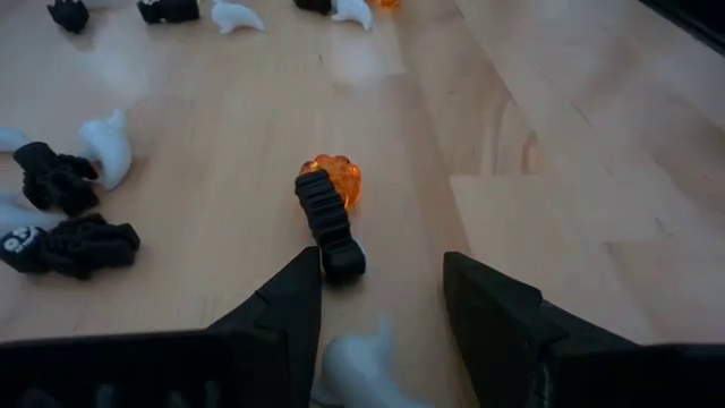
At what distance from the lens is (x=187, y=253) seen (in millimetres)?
107

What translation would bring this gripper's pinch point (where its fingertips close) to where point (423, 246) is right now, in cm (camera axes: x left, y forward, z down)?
(-0.8, 0.3, -0.7)

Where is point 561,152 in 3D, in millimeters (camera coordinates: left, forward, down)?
(-80, 149, -22)

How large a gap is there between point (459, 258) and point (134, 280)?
9.0 centimetres

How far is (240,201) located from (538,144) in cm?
11.9

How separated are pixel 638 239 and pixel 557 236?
0.03 metres

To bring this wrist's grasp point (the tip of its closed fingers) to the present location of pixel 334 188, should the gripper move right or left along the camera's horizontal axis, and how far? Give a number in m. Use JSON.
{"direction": "left", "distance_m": 0.020}

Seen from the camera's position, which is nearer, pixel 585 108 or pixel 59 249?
pixel 59 249

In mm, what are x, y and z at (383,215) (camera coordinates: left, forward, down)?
(-6, 120, 3)

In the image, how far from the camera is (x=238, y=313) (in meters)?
0.07

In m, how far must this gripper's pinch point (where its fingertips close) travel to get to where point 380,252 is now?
0.008

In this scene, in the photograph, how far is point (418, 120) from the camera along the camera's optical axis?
0.502ft

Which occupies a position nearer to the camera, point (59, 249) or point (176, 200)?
point (59, 249)

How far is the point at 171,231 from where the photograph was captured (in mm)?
111

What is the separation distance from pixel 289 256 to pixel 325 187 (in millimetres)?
23

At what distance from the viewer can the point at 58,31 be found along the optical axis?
7.82 inches

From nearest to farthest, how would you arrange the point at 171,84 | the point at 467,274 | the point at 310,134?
the point at 467,274
the point at 310,134
the point at 171,84

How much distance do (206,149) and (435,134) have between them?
0.292ft

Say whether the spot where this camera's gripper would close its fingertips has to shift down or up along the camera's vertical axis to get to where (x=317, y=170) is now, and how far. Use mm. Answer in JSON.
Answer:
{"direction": "up", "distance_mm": 30}

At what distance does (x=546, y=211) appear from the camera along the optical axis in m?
0.13

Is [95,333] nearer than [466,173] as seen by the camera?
Yes

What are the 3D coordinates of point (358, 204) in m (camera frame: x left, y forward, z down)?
(0.002, 0.123, -0.001)

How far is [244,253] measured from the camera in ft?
0.35

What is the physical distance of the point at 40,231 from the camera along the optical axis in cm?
10.3

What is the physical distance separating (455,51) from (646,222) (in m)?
0.12

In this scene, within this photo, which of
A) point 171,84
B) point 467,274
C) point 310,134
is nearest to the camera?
point 467,274

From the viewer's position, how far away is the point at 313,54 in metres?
0.19
